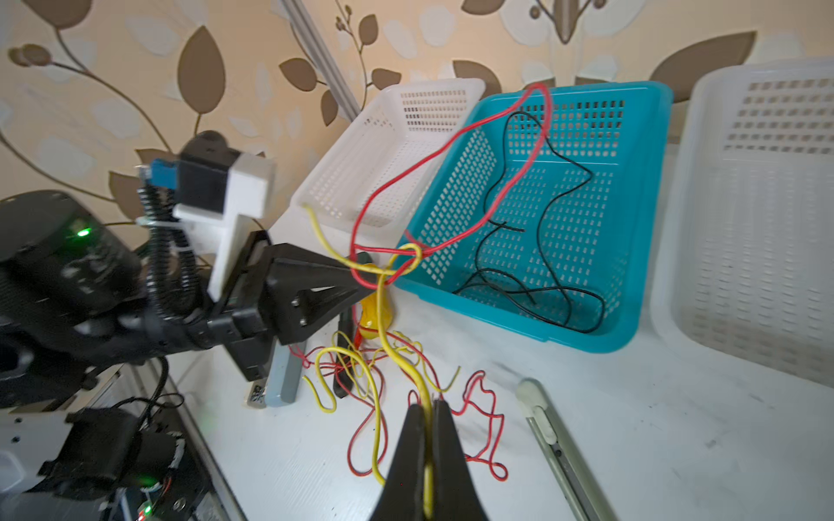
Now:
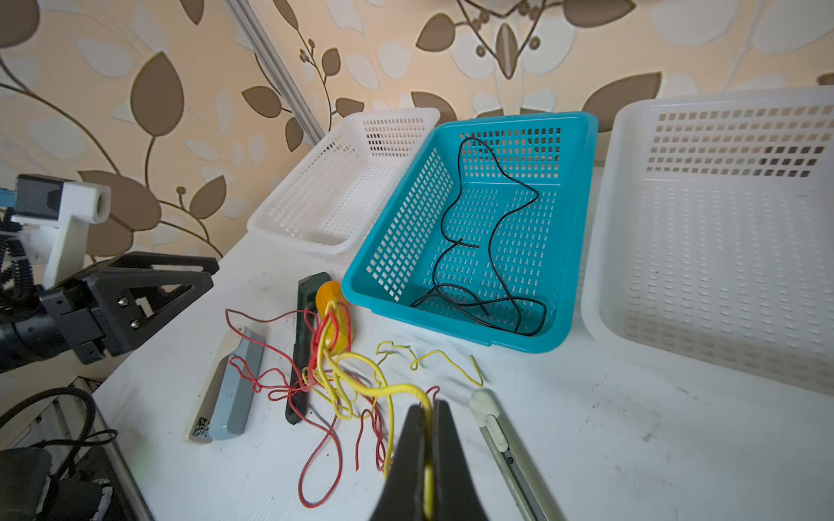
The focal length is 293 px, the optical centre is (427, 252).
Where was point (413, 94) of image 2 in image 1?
[455, 63]
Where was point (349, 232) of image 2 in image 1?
[388, 211]
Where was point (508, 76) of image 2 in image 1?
[565, 40]
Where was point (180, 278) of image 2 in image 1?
moved
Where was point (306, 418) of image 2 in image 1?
[353, 394]
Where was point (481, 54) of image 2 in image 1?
[535, 15]
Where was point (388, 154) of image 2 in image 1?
[426, 129]
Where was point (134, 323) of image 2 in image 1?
moved
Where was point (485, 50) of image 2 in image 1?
[540, 11]
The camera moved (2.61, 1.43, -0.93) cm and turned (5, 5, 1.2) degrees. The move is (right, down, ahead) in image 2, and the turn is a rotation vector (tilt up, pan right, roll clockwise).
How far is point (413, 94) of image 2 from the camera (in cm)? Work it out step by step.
Same point in image 1: (455, 63)
Lens distortion: small, but non-square pixels can throw off triangulation
Depth ≈ 61.8 cm
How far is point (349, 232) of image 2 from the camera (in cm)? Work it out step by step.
Same point in image 1: (388, 211)
Lens distortion: small
Without the rotation = (388, 211) rotated by (-5, -5, -1.2) degrees = (361, 237)
Parallax in x = 361 - 349 = 12 px
Pixels from centre = 361 - 427 = -66 px
Depth = (focal length * move right - pixels from centre * move ahead) / parallax = (293 * 2.61 - (-66) * (-0.93)) / 12 = (764.73 - 61.38) / 12 = 703.35 / 12 = 58.6 cm
